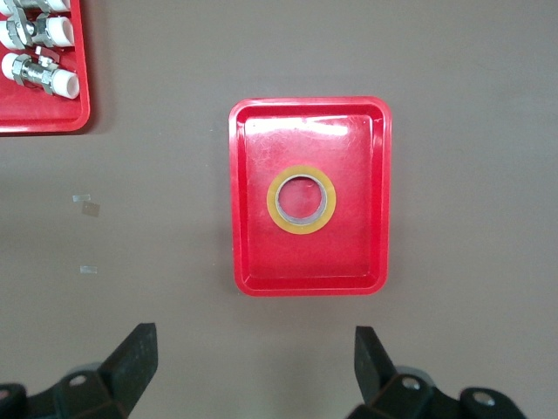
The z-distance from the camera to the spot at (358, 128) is 57 centimetres.
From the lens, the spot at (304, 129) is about 57 centimetres away.
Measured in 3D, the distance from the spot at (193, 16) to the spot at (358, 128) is 33 centimetres.
